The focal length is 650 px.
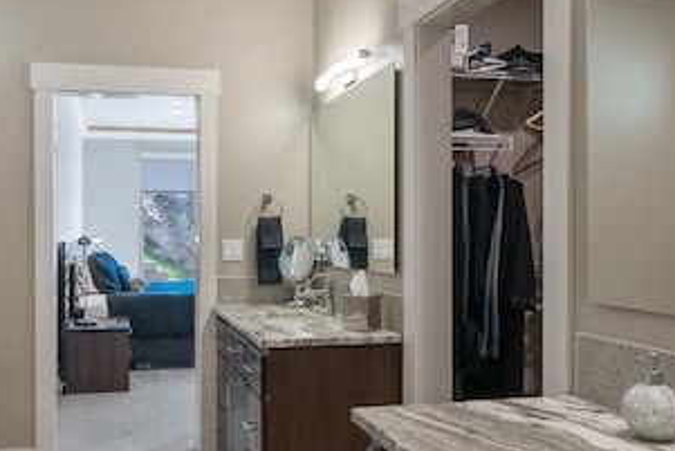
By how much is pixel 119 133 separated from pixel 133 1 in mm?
5119

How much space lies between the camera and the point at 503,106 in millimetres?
3430

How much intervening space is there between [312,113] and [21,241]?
1805 millimetres

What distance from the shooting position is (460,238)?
9.42 ft

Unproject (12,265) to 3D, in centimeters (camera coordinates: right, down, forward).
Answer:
(-176, 22, 326)

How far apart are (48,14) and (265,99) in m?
1.28

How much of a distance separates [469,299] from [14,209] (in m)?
2.36

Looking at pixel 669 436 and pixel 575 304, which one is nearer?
pixel 669 436

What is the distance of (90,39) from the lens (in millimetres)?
3413

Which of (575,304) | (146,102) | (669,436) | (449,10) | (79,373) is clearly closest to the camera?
(669,436)

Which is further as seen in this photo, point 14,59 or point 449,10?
point 14,59

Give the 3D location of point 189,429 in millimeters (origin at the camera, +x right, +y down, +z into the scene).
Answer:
(-986, 1341, 4130)

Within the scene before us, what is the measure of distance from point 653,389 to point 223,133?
2.75 metres

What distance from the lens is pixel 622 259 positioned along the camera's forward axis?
159cm

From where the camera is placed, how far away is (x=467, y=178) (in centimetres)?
294

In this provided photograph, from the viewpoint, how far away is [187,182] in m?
9.04

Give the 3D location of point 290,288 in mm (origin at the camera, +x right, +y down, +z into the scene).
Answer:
(-293, 365, 3743)

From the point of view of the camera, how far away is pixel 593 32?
1.63 m

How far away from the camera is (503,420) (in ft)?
4.81

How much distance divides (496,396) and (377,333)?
0.63 m

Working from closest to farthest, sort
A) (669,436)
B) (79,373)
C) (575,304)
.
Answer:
(669,436), (575,304), (79,373)

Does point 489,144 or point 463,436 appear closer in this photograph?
point 463,436

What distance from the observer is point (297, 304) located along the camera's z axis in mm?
3596
